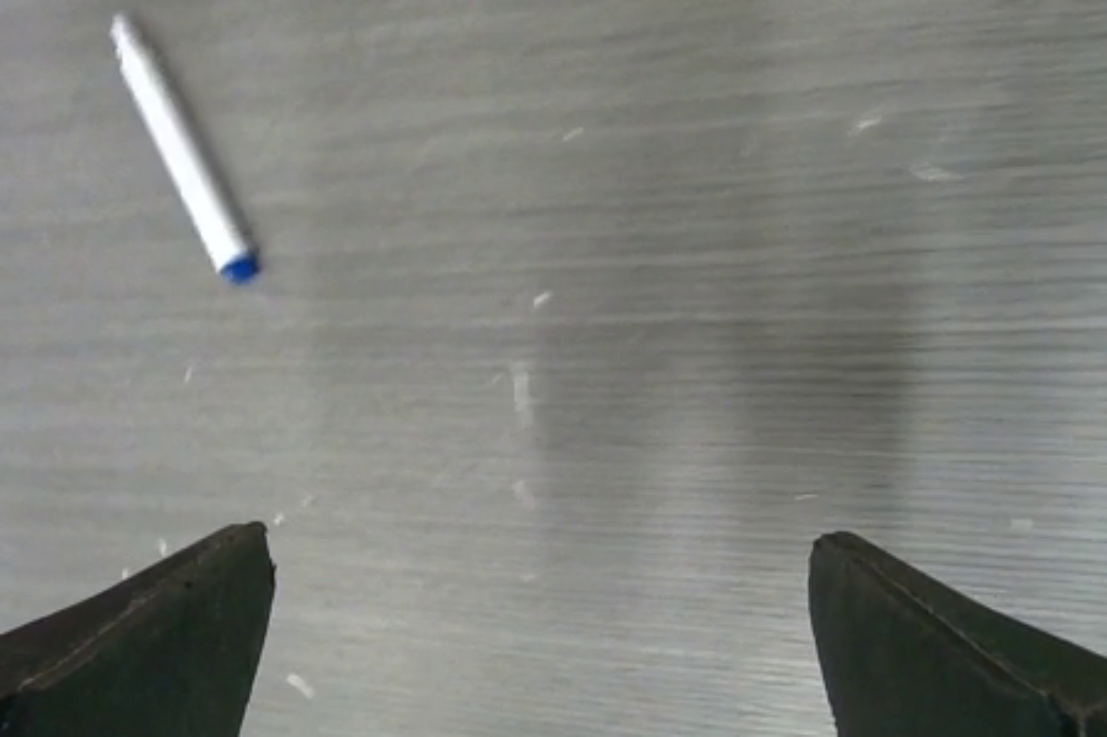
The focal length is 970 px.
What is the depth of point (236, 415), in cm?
28.1
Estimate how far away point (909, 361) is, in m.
0.217
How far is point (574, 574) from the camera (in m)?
0.252
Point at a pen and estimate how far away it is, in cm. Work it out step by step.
Position in the image: (202, 189)
Edges: (113, 20), (246, 279)
Size in pixels = √((246 − 113)² + (279 − 20)²) = 291 px
Real size ≈ 8.5 cm
Depth = focal length × real size / size in pixels = 970 × 8.5 / 291 = 28.3 cm
